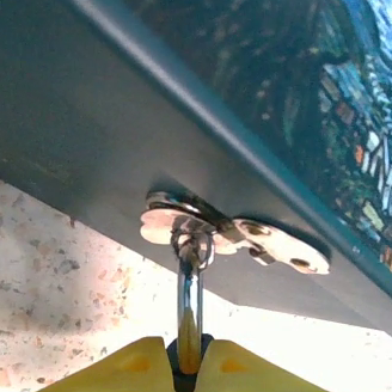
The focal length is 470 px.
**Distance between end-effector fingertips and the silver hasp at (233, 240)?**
I estimate 1.2 in.

